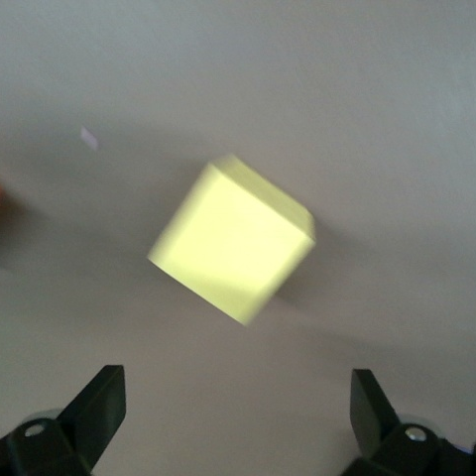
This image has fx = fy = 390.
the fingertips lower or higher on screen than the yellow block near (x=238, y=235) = lower
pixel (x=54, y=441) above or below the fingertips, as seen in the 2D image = below
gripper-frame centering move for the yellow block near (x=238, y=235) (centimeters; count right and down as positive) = -0.2, -6.3
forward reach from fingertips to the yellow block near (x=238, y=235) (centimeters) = 3.8
